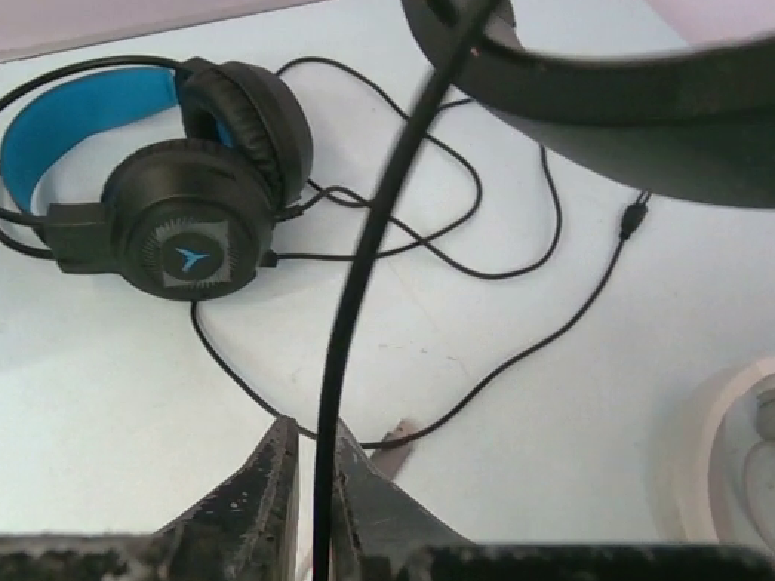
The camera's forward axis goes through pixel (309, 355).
Taking the point where the gripper's fingers meet when closed as the origin, give the x, y, z location of the blue-banded headphones in centimeters along the camera axes, x right, y forward, z up.
(-7.2, 19.9, 8.7)
Report x, y, z in centimeters for the large black ear cup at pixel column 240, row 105, relative to the camera, with axes x right, y forward, z up.
(-4.0, 37.5, 14.7)
